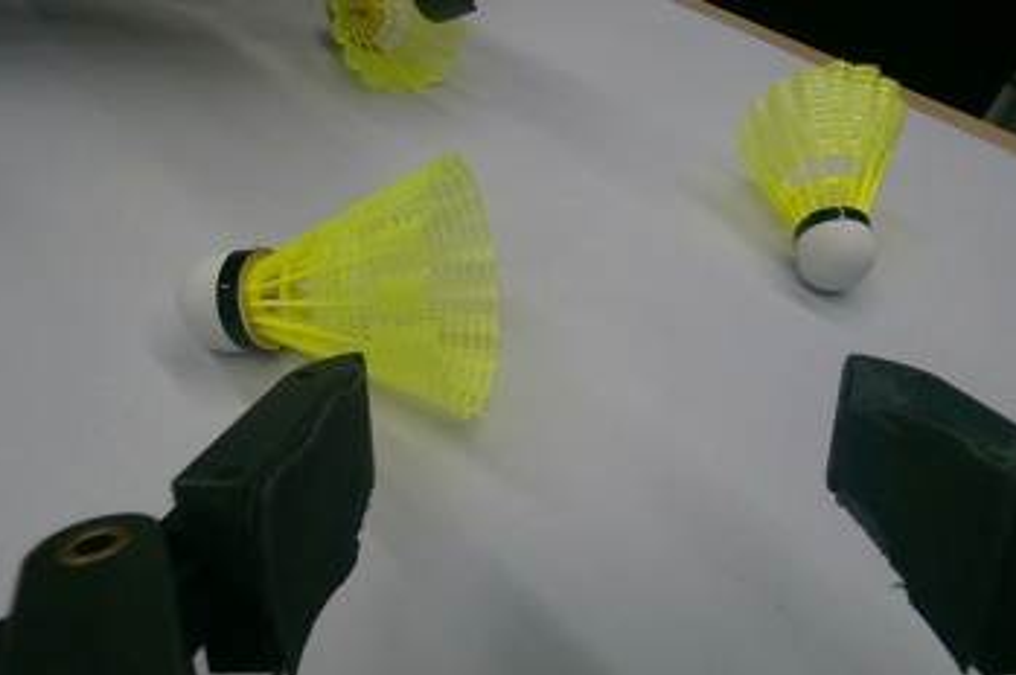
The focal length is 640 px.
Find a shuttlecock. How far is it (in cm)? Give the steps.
Position in the image: (819, 135)
Opposite edges: (795, 257), (835, 63)
Size in the image = sqrt((835 - 795)^2 + (257 - 63)^2) = 198 px
Real size: about 7.6 cm
Distance = focal length * real size / size in the image = 640 * 7.6 / 198 = 24.6 cm
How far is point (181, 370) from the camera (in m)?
0.165
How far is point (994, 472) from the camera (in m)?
0.065
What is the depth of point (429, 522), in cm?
14.6
